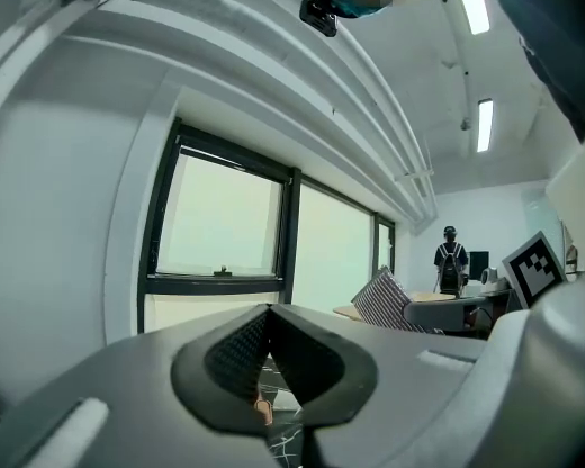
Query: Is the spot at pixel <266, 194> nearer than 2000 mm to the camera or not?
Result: yes
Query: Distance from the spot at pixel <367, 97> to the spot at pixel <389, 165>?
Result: approximately 884 mm
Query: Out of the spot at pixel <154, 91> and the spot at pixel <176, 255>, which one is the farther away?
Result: the spot at pixel <176, 255>
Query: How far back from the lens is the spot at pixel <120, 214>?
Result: approximately 380 mm
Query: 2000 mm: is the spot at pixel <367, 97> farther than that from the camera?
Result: no
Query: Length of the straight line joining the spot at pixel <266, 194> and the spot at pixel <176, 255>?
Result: approximately 734 mm
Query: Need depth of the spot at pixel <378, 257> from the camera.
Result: approximately 2376 mm
